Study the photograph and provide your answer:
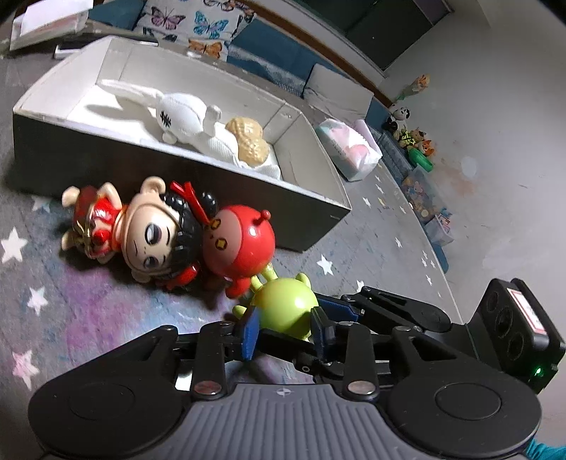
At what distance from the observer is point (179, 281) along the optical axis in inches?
6.22

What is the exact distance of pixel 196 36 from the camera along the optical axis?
103.8 centimetres

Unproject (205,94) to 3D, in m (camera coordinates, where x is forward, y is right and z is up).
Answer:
(0.274, -0.099, 0.192)

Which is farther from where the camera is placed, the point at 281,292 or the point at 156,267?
the point at 281,292

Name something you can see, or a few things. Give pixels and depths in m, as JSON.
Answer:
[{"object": "pink tissue pack", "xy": [348, 149], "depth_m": 0.441}, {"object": "white plush rabbit", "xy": [187, 120], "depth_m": 0.215}, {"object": "red dress", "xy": [101, 222], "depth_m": 0.120}, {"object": "peanut-shaped toy", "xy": [249, 140], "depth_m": 0.262}, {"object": "open cardboard box", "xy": [311, 219], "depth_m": 0.229}]

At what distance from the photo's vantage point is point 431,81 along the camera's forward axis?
2001 millimetres

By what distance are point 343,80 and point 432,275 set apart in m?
1.849

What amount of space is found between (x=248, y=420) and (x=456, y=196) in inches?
93.03

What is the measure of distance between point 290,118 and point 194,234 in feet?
0.846

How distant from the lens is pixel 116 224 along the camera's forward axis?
12.7 centimetres

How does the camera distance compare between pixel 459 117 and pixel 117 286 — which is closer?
pixel 117 286

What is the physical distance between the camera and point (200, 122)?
0.222 metres

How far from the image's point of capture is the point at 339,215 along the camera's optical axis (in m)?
0.235

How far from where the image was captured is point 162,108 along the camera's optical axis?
0.209 metres

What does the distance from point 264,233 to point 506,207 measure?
2.207m

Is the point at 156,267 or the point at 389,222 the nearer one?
the point at 156,267

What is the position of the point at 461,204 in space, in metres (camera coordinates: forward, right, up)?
(1.810, 1.471, 0.372)

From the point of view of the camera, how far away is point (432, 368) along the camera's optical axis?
61 millimetres
